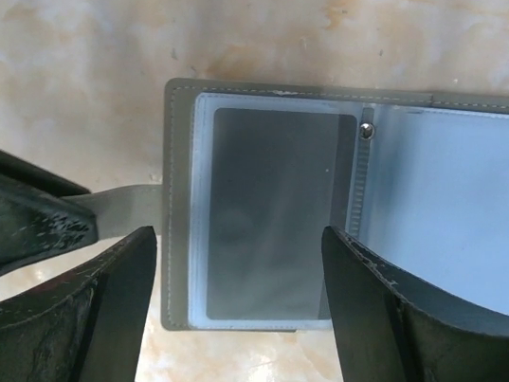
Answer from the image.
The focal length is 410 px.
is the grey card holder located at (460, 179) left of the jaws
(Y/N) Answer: N
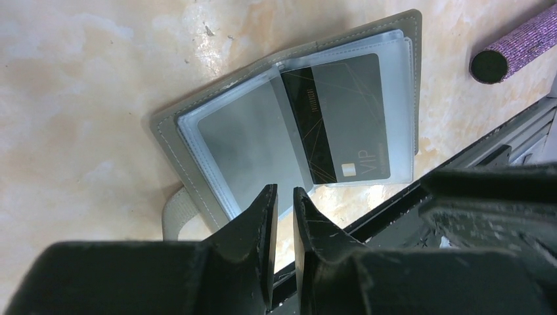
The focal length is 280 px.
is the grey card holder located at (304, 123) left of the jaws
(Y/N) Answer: N
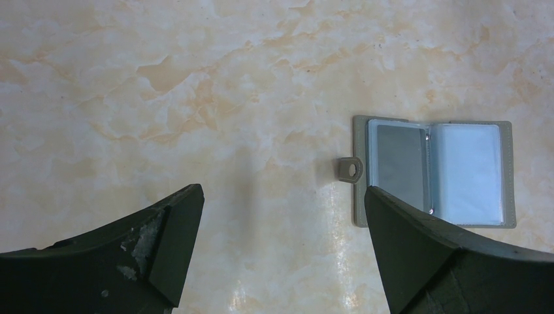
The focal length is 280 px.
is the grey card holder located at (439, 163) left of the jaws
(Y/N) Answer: N
